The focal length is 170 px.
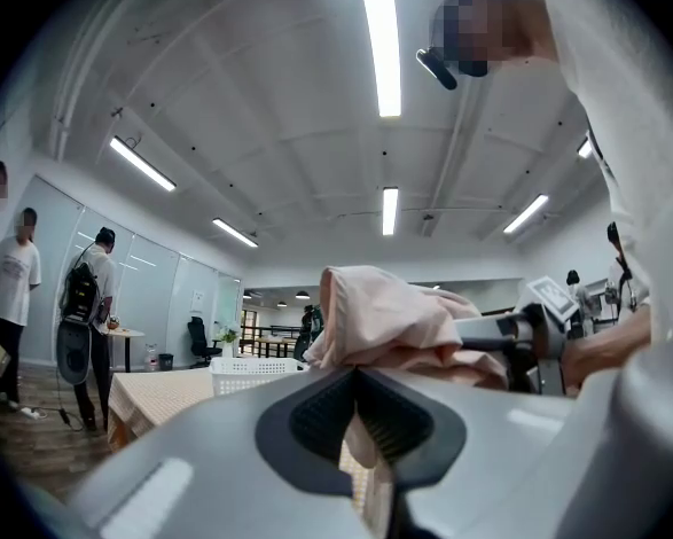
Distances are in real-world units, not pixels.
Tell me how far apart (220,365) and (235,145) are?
10.214 feet

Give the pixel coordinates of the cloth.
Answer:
[384, 311]

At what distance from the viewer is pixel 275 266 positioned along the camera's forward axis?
15.510 ft

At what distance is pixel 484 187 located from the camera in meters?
2.44

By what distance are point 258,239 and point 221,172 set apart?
7.636ft

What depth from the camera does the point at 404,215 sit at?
366.8 centimetres

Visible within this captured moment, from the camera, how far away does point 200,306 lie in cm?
332.4

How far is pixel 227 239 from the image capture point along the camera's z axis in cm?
429.2

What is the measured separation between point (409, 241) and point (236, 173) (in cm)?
407.5

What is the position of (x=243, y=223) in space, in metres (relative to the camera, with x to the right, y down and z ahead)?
(-2.313, -1.164, 4.027)

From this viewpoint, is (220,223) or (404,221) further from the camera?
(404,221)

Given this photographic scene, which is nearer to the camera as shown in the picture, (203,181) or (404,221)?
(203,181)

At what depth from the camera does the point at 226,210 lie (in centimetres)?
356.9

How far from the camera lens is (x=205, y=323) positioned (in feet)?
11.10

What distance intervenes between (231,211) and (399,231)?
411.1 cm

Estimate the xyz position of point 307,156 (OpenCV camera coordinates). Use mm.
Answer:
(-490, -1855, 2581)

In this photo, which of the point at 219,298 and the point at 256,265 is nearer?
the point at 219,298

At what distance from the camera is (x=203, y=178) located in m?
2.53
